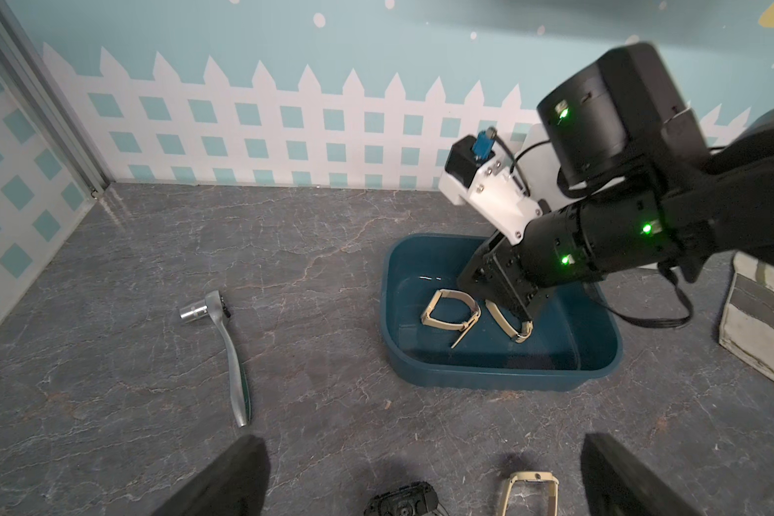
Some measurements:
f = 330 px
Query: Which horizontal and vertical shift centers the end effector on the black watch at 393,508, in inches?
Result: 0.7 to the left and 6.4 down
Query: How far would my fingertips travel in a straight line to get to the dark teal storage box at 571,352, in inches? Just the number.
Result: 13.8
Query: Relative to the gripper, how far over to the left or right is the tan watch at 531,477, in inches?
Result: 3.7 to the right
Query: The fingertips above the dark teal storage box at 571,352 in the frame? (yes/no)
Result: no
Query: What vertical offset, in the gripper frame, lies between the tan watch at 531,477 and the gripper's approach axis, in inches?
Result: 7.2 down
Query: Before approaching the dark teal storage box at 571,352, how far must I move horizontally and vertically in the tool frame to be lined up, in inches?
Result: 7.1 to the right and 6.8 down
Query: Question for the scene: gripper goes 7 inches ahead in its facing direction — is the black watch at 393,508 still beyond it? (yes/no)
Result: no
